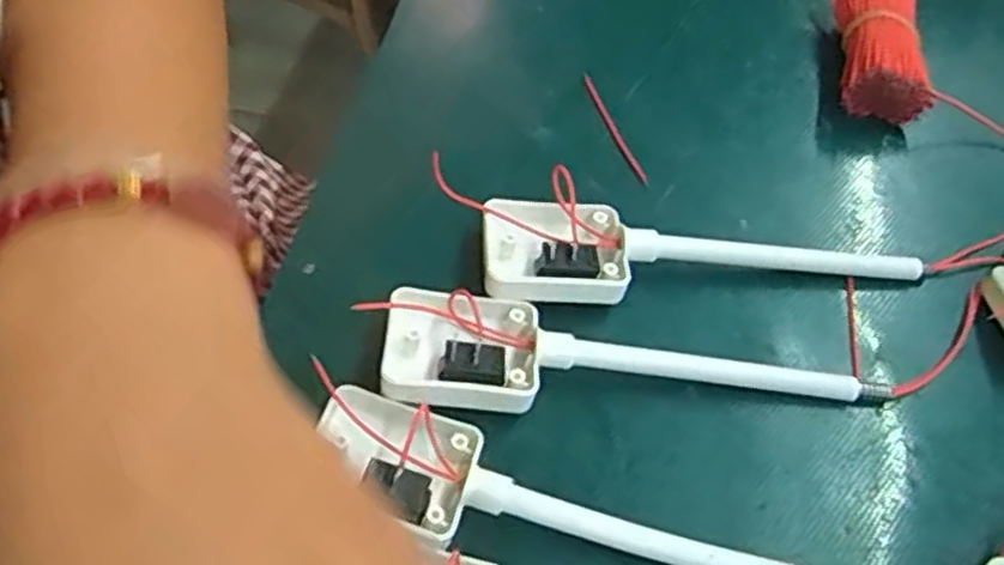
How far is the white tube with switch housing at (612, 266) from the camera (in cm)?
29.3
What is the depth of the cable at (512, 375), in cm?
27.0
